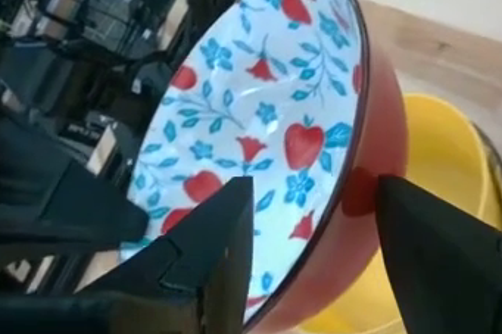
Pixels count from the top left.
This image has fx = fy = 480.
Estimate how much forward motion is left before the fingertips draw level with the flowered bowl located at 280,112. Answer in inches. 2.7 in
